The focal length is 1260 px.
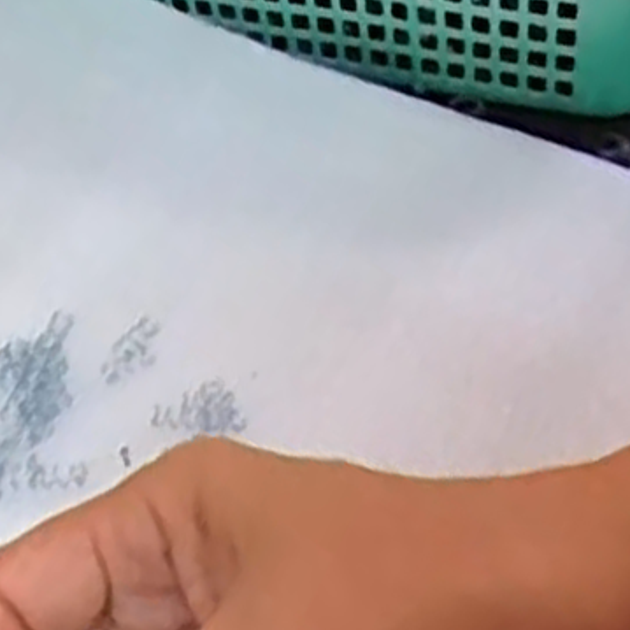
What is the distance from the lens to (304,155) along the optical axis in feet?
1.514

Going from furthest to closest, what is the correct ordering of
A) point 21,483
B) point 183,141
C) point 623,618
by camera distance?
point 183,141
point 21,483
point 623,618

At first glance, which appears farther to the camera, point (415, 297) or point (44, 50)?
point (44, 50)

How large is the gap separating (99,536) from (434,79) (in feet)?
1.034

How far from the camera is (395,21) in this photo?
49.2 cm

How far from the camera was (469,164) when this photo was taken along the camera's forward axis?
0.454m

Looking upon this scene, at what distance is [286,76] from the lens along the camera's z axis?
492 millimetres

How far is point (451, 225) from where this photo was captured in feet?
1.412

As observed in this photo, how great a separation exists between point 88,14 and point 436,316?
212 millimetres

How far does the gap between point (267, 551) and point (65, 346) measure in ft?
0.618

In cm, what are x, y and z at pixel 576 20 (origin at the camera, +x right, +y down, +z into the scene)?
(9.5, -10.7, 45.6)

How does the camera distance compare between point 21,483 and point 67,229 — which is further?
point 67,229

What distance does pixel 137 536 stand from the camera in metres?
0.236

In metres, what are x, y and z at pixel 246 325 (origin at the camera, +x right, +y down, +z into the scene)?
(-0.022, 0.003, 0.402)

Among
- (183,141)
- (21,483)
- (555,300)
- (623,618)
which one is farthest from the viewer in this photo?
(183,141)

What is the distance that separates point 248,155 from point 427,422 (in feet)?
0.463

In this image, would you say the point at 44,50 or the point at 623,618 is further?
the point at 44,50

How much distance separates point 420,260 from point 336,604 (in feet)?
0.724

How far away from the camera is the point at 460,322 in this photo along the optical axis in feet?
1.316

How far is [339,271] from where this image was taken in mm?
423

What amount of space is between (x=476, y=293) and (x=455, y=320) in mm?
13

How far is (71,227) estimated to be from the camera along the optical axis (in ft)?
1.450

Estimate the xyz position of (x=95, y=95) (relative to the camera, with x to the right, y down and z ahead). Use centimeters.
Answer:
(-8.5, -8.5, 49.0)
